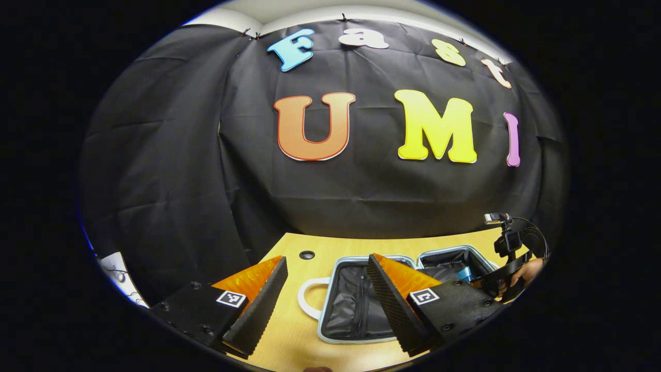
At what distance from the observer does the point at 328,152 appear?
53.8 centimetres

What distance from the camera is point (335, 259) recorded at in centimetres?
45.5

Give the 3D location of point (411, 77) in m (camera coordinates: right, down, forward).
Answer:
(0.306, -0.469, 0.421)

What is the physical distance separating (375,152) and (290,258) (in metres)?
0.468

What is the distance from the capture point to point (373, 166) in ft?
1.709

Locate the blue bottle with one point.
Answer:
(464, 273)

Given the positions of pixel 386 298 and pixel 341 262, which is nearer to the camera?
pixel 386 298

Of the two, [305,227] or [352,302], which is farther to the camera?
[305,227]

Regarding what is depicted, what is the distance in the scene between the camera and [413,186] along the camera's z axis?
0.506 meters

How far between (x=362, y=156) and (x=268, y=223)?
475 millimetres

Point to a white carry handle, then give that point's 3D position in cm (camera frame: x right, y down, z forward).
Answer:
(310, 302), at (-4.3, 28.6, 27.6)

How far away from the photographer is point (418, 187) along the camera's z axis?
1.651ft

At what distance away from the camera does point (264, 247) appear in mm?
662

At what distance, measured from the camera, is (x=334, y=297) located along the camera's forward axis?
10.59 inches

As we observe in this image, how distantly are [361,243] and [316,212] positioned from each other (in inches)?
8.14

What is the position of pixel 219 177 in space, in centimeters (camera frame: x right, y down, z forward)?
(-42.9, -4.7, 53.3)

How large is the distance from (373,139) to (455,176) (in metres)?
0.344

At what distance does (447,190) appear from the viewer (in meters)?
0.483

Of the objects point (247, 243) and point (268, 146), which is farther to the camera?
point (247, 243)
